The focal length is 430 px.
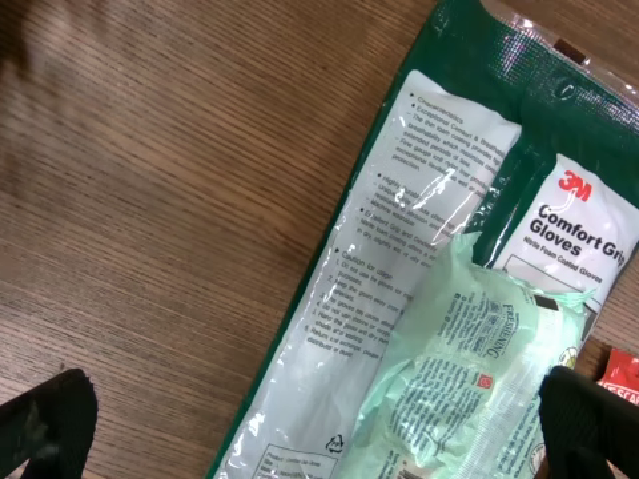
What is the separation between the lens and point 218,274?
177 mm

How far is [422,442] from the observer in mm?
157

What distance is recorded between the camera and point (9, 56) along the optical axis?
16.0cm

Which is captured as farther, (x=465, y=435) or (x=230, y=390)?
(x=230, y=390)

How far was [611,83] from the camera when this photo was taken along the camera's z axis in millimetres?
191

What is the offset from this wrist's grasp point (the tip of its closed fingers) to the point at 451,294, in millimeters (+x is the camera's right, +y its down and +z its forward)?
(48, -14, 59)

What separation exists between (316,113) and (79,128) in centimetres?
9.2

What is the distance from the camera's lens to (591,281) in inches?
7.29

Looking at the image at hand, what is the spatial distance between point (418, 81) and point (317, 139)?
0.047m

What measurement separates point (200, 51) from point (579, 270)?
18.1 centimetres

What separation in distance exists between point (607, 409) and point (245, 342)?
0.135 metres

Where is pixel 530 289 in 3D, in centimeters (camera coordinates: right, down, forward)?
(8.6, 2.0, 17.5)

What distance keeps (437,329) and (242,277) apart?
0.079 meters

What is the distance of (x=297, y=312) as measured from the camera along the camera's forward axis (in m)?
0.182

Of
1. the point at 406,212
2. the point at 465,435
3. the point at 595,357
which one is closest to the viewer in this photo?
the point at 465,435

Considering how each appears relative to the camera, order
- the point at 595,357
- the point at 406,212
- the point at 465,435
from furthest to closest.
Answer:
the point at 595,357, the point at 406,212, the point at 465,435

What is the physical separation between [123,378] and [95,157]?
89 millimetres

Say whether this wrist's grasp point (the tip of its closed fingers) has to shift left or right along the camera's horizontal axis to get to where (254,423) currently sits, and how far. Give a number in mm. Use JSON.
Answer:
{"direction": "left", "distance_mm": 27}

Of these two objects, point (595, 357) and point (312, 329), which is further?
point (595, 357)

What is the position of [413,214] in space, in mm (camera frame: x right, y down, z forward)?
(39, -10, 179)

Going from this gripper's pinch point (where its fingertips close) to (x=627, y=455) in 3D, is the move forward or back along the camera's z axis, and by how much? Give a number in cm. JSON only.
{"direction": "back", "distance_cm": 2.7}

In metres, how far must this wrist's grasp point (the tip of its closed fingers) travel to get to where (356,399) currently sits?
0.101

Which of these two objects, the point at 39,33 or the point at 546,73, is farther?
the point at 546,73

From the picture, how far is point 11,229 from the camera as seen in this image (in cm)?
16.6

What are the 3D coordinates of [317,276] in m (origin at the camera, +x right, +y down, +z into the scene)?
(-0.001, 0.015, 0.181)

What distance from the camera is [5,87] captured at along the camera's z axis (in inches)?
6.33

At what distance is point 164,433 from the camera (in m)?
0.181
